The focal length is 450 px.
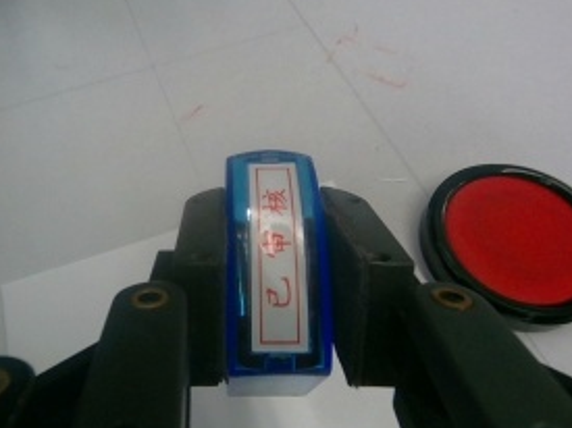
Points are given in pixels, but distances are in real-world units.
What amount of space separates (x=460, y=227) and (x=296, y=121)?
0.295 feet

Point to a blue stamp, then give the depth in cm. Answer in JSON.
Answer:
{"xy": [281, 273], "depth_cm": 7.4}

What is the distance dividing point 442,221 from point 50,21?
24.0cm

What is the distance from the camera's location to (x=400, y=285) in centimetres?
7.5

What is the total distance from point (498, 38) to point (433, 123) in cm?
7.9

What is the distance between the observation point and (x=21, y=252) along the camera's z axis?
7.12 inches

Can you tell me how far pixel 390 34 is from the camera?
26.0 cm

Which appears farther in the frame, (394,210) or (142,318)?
(394,210)

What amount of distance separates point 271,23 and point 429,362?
0.778ft

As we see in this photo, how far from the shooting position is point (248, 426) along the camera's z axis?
157 millimetres

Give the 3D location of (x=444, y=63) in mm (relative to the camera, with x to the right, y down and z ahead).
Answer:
(84, -81, 252)

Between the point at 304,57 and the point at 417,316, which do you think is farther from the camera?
the point at 304,57

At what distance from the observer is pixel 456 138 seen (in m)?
0.23

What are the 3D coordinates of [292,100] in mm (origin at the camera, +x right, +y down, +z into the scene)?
(3, -58, 232)

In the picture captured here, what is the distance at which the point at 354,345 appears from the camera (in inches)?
3.03

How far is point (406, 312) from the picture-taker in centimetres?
7.2

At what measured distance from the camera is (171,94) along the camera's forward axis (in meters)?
0.23

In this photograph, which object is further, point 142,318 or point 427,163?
point 427,163
